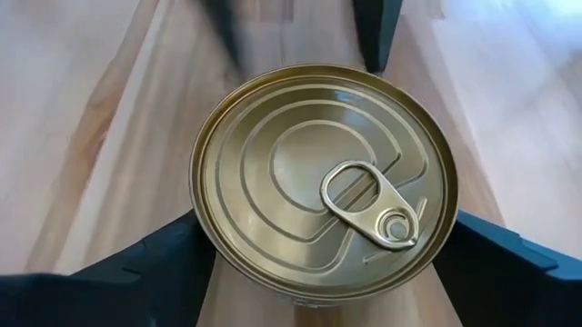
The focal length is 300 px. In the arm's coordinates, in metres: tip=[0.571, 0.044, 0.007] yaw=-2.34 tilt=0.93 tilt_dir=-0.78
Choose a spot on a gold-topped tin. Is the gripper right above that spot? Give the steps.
Gold-topped tin: at (324, 182)
Where the gripper would land: (323, 213)
Gap right in the picture ≈ -0.003 m
Gap up in the picture ≈ -0.003 m
Picture right, in the arm's axes = (cos(yaw), sin(yaw)) = (cos(-2.34), sin(-2.34)) = (-0.696, -0.718)
Picture up, in the arm's axes = (-sin(yaw), cos(yaw)) = (0.718, -0.696)
Move = gap right × picture right + gap up × picture up = -0.003 × (-0.696, -0.718) + (-0.003) × (0.718, -0.696) = (0.000, 0.004) m
Goal = tip + move = (0.571, 0.044) + (0.000, 0.004) = (0.571, 0.048) m
Length of the move = √(0.000² + 0.004²) = 0.004 m
Lined up (within 0.02 m)? 0.004 < 0.02, so yes
